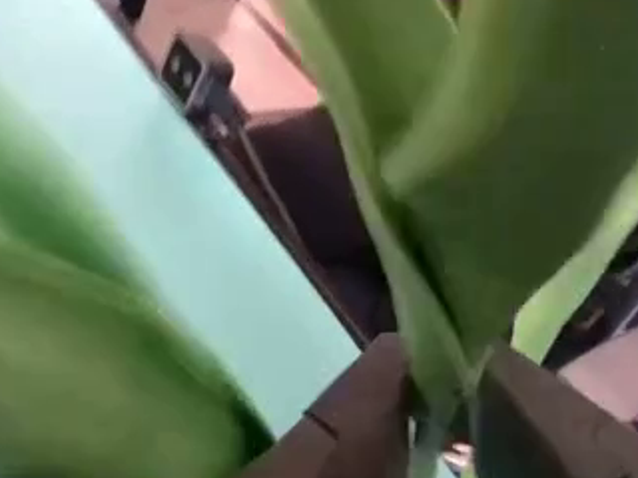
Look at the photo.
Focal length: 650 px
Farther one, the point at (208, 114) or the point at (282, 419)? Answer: The point at (208, 114).
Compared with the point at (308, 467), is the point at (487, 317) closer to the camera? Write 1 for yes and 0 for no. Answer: 0
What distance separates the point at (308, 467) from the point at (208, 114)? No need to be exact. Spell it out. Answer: Forty-five centimetres.
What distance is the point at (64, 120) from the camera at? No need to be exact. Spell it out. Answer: Forty-four centimetres.
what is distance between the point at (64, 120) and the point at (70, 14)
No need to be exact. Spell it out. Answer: Thirteen centimetres.
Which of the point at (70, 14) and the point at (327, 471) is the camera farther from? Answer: The point at (70, 14).
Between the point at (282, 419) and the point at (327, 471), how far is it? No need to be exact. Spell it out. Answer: Twenty-nine centimetres.
